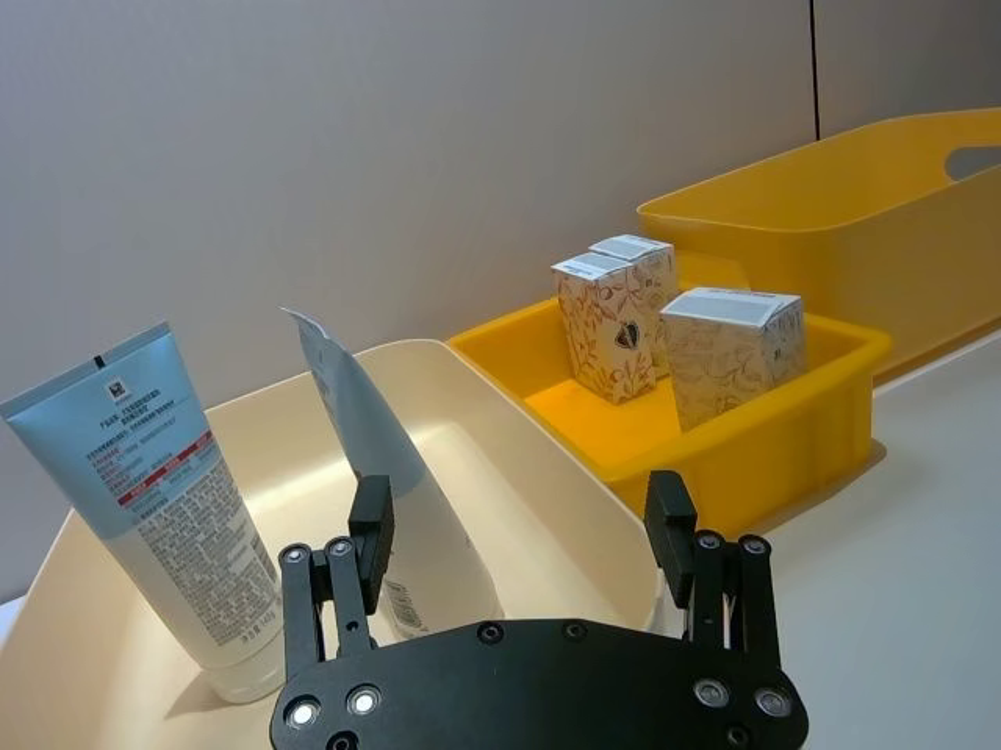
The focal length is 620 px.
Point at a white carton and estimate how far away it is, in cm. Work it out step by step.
Location: (735, 342)
Edge pixels: (670, 362), (803, 340)
Size in the image = √((803 - 670)² + (362 - 340)²) = 135 px
Real size ≈ 6.8 cm
Distance = focal length × real size / size in the image = 620 × 6.8 / 135 = 31.2 cm
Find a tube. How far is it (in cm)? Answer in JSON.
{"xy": [116, 428], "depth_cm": 24.6}
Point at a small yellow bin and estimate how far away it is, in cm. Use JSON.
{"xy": [748, 461], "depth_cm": 29.2}
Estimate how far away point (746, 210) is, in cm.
54.4
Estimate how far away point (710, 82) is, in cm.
50.9
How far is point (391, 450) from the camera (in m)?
0.214
